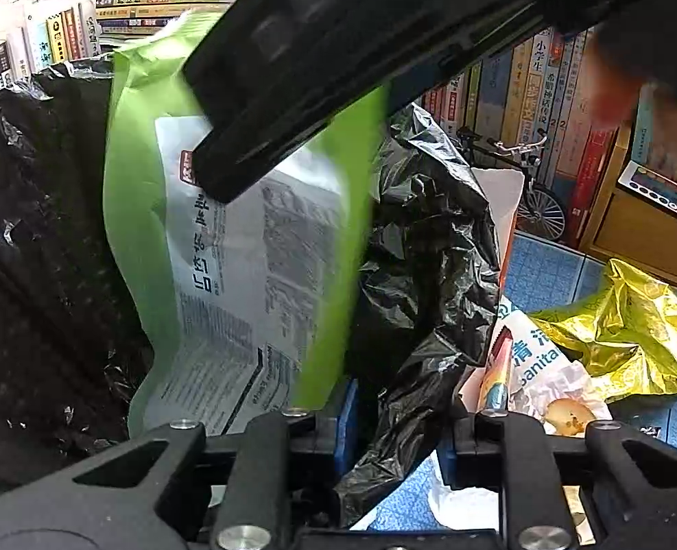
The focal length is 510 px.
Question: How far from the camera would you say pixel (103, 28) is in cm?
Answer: 53.7

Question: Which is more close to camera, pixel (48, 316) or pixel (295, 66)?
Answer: pixel (295, 66)

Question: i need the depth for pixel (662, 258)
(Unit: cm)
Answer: 42.2

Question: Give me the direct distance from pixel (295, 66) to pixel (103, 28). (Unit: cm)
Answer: 62.4

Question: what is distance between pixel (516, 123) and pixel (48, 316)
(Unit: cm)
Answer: 43.0

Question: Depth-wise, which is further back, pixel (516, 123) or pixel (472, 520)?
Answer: pixel (516, 123)

